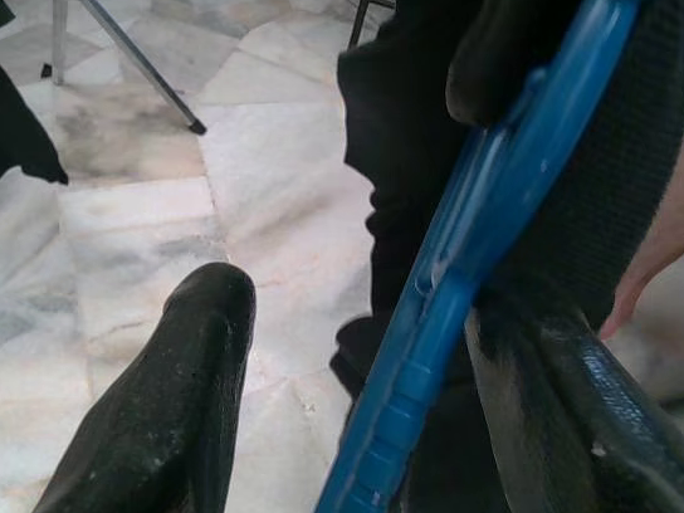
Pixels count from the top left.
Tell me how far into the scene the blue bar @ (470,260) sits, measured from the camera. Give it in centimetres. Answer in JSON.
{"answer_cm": 8.6}

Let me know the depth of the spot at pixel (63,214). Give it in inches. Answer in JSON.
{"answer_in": 38.1}

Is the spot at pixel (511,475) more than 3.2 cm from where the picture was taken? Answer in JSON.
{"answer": true}

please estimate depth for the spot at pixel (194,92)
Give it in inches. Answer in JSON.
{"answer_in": 45.1}

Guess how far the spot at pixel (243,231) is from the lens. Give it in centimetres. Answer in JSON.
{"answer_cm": 94.5}

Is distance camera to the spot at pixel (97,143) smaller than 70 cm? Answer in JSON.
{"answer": false}

